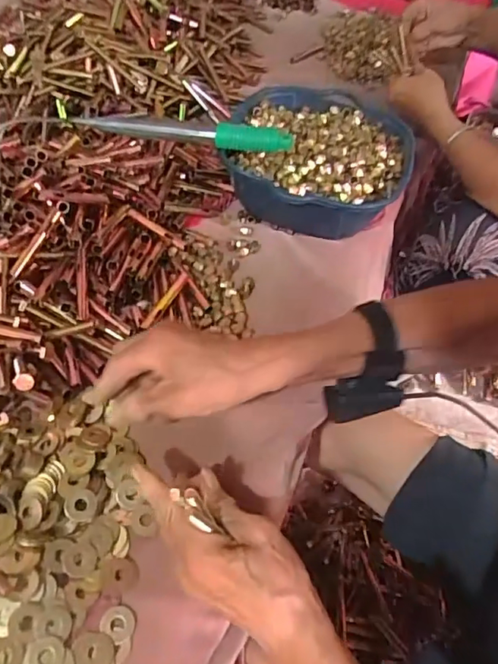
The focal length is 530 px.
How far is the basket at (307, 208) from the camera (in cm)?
67.1
